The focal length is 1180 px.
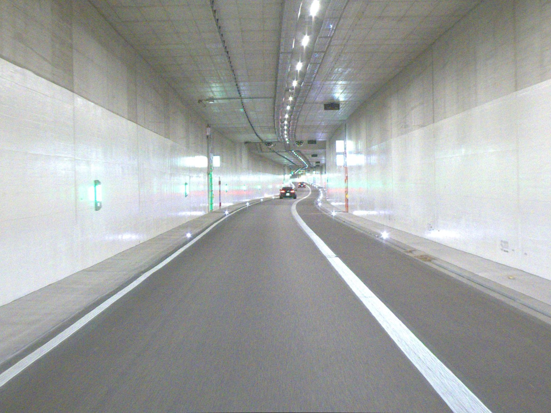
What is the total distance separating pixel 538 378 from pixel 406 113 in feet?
97.6

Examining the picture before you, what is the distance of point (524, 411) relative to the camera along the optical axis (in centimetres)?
787

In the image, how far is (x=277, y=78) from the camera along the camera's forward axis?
39893 mm

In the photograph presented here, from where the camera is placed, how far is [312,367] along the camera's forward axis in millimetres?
9676

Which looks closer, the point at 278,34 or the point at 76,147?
the point at 76,147

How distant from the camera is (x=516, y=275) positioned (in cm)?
1871

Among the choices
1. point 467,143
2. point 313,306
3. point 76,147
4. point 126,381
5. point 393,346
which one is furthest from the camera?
point 467,143

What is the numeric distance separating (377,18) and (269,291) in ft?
34.1

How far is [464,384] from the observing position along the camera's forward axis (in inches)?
349

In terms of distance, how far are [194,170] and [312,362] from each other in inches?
1423

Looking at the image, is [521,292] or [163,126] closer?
[521,292]

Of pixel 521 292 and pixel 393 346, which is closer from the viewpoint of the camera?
pixel 393 346

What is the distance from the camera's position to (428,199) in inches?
1322

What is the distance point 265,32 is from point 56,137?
10743 mm

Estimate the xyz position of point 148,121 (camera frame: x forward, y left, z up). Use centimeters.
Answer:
(2992, 323, 214)

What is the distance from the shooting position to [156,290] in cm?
1645

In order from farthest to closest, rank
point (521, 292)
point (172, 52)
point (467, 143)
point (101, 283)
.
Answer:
point (172, 52), point (467, 143), point (101, 283), point (521, 292)

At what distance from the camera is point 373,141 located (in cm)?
5174

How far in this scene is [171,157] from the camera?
36150mm

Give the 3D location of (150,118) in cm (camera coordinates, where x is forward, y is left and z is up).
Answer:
(3071, 325, 226)

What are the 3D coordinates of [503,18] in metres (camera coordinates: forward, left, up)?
(21.95, -4.25, 3.48)

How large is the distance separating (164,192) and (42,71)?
17.3 metres

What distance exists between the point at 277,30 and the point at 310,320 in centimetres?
1482
